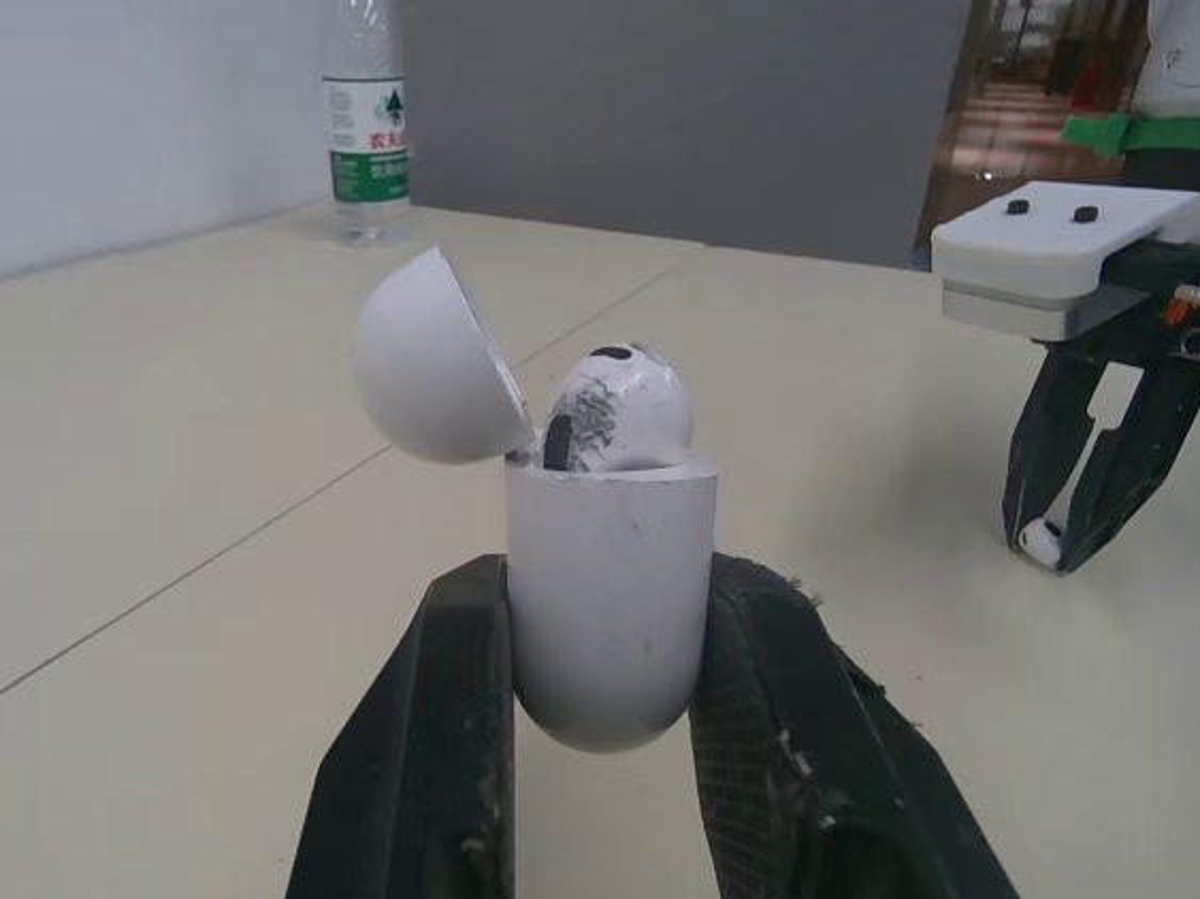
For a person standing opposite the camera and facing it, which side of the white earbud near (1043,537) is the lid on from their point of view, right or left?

right

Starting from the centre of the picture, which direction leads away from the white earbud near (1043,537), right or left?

left

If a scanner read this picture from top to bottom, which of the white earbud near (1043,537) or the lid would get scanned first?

the lid

